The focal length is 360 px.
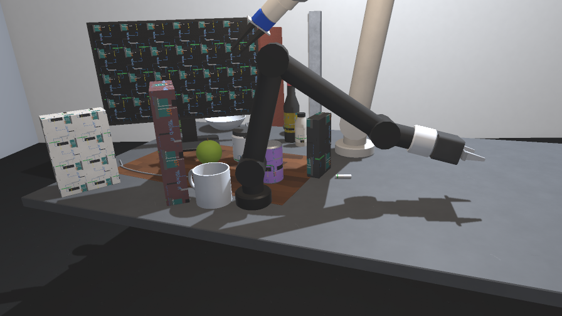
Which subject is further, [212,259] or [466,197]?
[212,259]

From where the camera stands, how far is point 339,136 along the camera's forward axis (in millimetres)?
1440

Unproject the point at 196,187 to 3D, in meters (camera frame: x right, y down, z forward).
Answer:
(-0.210, 0.072, 0.891)

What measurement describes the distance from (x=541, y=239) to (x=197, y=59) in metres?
1.131

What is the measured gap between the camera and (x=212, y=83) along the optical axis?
4.402 ft

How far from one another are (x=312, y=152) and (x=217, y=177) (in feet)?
0.975

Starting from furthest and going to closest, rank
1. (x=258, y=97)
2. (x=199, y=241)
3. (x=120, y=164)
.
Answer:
(x=199, y=241) > (x=120, y=164) > (x=258, y=97)

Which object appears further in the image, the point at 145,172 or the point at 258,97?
the point at 145,172

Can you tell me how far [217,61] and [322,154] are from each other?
1.852 ft

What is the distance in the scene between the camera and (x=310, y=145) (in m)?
1.025

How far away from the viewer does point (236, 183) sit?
1035mm

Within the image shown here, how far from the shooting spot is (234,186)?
101.5 centimetres

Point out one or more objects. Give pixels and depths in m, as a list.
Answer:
- box [169, 142]: 0.866 m
- mug [211, 185]: 0.872 m
- bowl [226, 125]: 1.542 m
- can [273, 163]: 0.998 m

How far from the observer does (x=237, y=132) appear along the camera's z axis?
1157 mm

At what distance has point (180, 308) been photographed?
1467 millimetres

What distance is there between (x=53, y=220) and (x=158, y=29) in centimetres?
159.1

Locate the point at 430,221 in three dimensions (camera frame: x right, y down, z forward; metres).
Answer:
(0.331, 0.141, 0.799)

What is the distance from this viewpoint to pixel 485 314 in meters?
1.377
